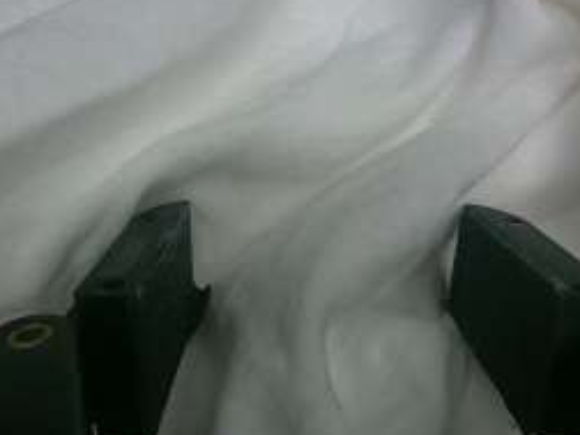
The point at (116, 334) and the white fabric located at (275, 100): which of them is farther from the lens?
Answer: the white fabric located at (275, 100)
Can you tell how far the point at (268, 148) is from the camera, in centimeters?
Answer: 11 centimeters
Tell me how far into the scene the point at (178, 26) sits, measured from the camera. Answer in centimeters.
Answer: 12 centimeters
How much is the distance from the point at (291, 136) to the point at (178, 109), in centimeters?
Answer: 3 centimeters
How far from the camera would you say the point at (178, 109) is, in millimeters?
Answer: 125 millimeters
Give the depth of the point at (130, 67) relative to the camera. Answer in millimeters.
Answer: 117 millimeters
